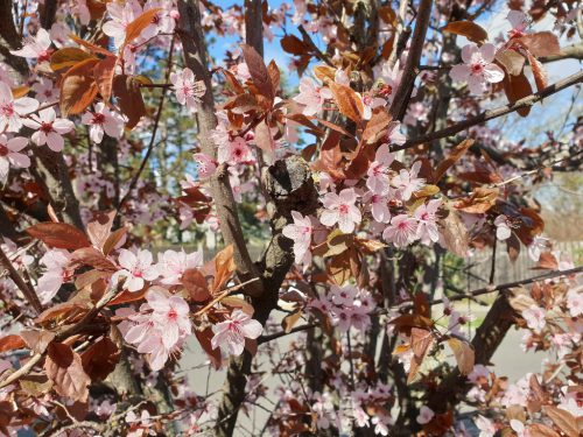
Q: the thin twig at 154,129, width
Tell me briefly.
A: Probably around 0.3 centimetres.
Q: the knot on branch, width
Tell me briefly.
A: Probably around 3.0 centimetres.
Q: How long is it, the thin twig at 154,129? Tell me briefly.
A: Around 12.0 centimetres long.
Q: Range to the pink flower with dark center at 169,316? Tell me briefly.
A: Roughly 30.2 centimetres.
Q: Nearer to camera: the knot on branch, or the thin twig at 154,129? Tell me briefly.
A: the knot on branch
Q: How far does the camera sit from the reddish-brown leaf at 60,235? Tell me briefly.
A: The depth is 32.1 centimetres.
